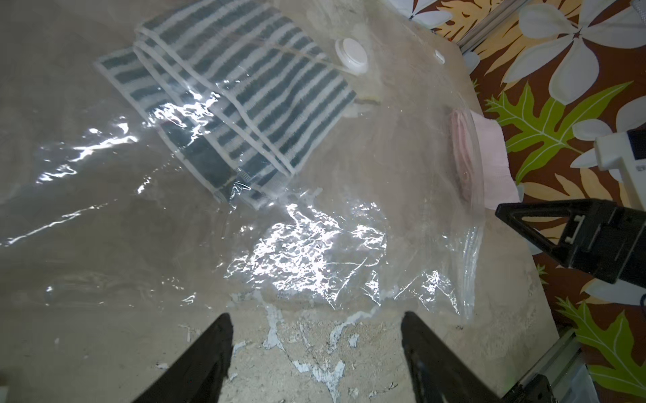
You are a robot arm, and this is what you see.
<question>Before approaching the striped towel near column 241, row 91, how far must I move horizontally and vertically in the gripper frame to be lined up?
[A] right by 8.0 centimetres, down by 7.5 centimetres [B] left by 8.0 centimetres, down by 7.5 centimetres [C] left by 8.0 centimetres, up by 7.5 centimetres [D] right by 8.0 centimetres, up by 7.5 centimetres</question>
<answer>[C] left by 8.0 centimetres, up by 7.5 centimetres</answer>
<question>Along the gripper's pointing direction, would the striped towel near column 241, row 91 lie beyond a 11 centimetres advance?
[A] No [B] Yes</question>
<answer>[B] Yes</answer>
